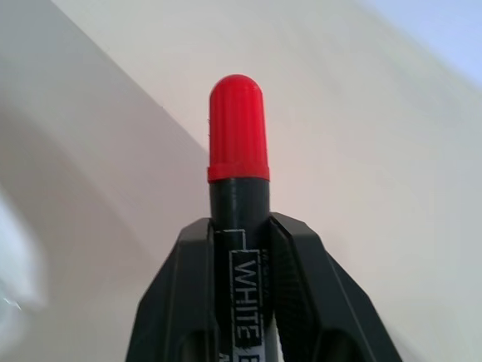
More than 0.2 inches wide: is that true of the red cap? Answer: Yes.
